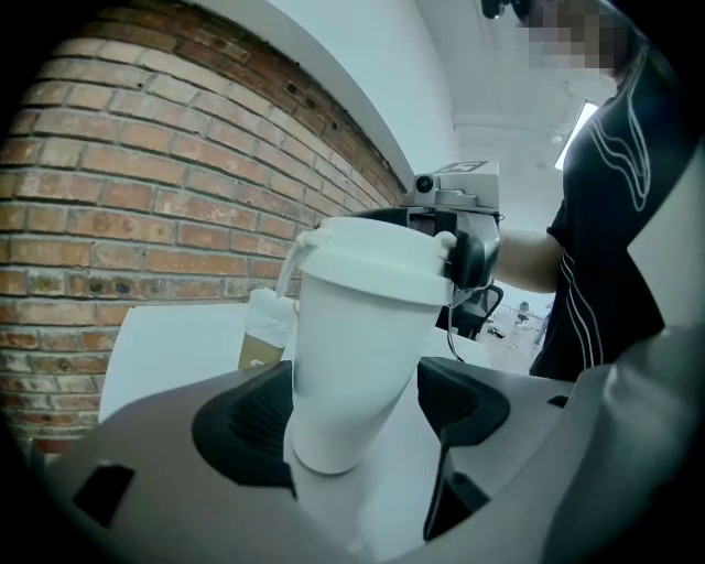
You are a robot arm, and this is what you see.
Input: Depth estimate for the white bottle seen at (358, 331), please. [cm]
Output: about 5.5cm
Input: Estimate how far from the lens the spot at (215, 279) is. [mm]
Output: about 323mm
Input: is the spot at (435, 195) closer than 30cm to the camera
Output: yes
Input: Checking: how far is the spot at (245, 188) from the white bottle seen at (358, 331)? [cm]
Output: about 43.9cm
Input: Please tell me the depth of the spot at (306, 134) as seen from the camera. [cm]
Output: about 38.8cm
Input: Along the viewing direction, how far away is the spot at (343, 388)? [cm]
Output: about 6.2cm
